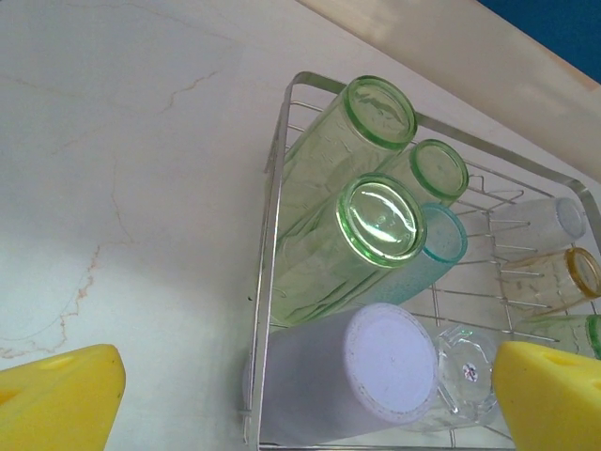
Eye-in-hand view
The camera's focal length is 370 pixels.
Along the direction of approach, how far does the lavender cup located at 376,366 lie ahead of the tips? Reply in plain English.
Approx. 6.2 cm.

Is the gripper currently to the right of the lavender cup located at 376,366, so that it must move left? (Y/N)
N

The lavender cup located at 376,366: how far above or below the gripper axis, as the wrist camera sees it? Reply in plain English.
It's 6.7 cm down.

